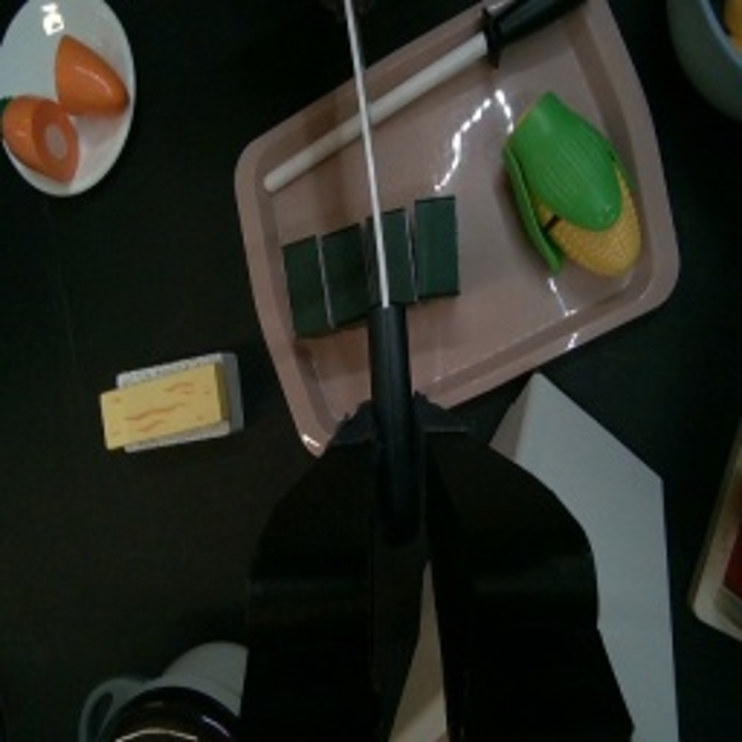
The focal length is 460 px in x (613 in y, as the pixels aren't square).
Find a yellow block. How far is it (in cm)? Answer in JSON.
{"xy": [189, 401], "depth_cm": 25.1}
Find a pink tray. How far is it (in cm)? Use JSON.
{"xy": [508, 317], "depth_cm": 25.6}
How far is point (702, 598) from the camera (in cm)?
23.5
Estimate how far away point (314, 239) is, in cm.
22.5
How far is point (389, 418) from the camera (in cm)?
11.8
